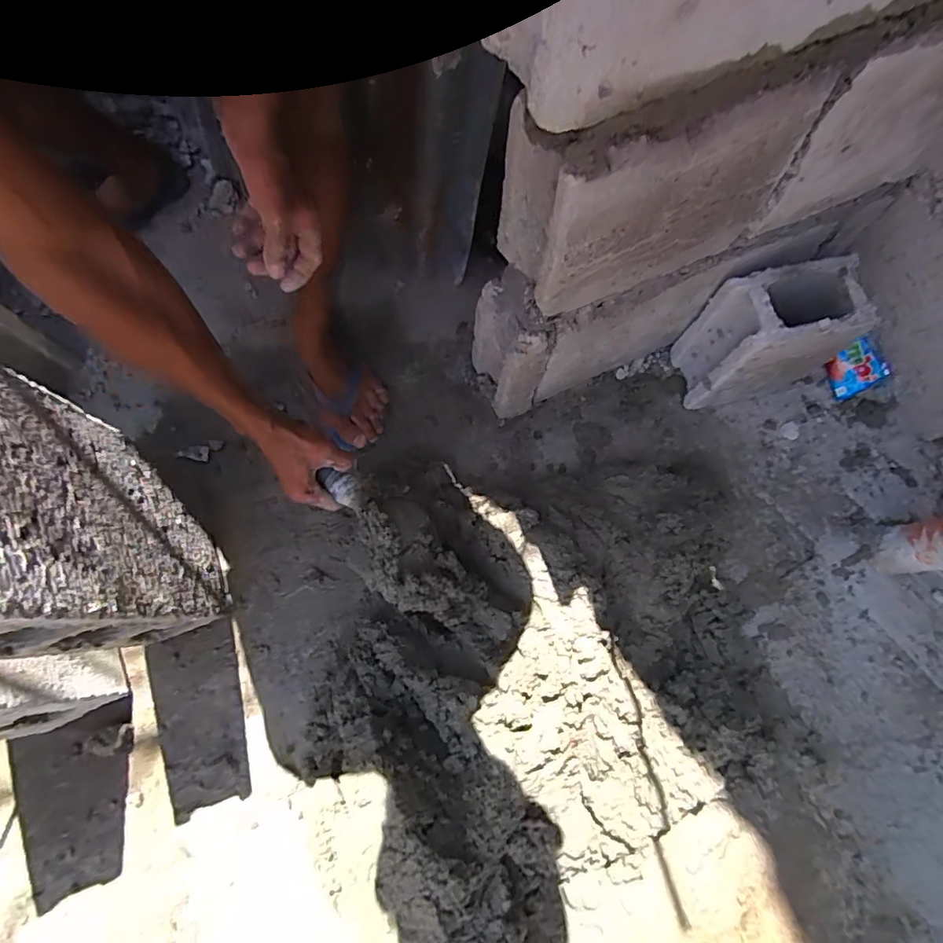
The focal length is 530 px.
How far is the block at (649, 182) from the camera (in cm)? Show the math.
Edges: (508, 120), (831, 90)
True span ≈ 28.3 cm
Apparent span = √((831 - 508)² + (120 - 90)²) = 324 px
Depth = focal length × true span / apparent span = 530 × 28.3 / 324 = 46.3 cm
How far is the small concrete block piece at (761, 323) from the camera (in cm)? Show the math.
Edges: (670, 361), (872, 303)
True span ≈ 27.8 cm
Apparent span = √((872 - 670)² + (361 - 303)²) = 210 px
Depth = focal length × true span / apparent span = 530 × 27.8 / 210 = 70.2 cm
